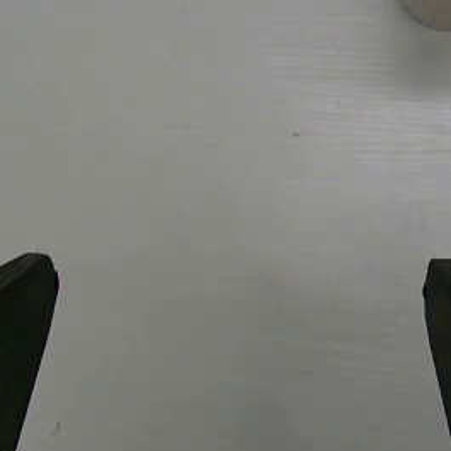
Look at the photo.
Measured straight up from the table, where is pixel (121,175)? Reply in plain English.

It's 0 millimeters up.

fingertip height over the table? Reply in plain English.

The drop is 177 millimeters.

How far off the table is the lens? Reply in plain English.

It's 324 millimeters up.

